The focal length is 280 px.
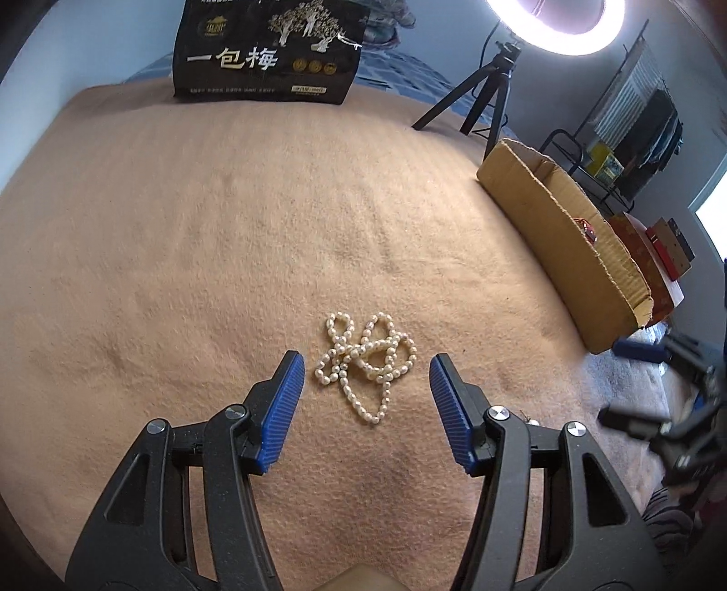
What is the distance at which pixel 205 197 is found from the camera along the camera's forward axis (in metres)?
0.168

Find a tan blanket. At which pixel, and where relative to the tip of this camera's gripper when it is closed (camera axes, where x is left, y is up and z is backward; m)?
(226, 227), offset (0.088, 0.073, -0.030)

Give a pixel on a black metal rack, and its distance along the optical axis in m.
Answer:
(573, 141), 1.277 m

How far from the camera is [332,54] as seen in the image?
0.858ft

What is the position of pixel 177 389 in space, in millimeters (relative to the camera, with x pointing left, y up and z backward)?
(88, -48, -103)

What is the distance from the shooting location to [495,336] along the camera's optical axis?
0.589ft

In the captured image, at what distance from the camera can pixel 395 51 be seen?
1.063 m

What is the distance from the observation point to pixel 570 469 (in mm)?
46

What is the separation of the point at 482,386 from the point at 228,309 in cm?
15.4

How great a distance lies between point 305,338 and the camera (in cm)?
14.0

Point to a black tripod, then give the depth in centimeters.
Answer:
(481,95), 33.8 centimeters

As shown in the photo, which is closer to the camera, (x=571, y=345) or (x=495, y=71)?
(x=571, y=345)

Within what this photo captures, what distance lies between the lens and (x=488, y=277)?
21.2 centimetres

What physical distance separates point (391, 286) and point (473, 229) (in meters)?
0.120

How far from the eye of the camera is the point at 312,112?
28.8 cm

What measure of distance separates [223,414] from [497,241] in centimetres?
26.1

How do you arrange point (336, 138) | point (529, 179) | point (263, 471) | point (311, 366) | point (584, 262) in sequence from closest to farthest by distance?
point (263, 471), point (311, 366), point (584, 262), point (529, 179), point (336, 138)

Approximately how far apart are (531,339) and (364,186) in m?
0.186

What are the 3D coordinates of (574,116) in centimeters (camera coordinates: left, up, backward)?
(-168.2, 137.3, -144.9)

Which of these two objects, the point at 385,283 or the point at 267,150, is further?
the point at 267,150

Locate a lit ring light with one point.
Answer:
(554, 27)
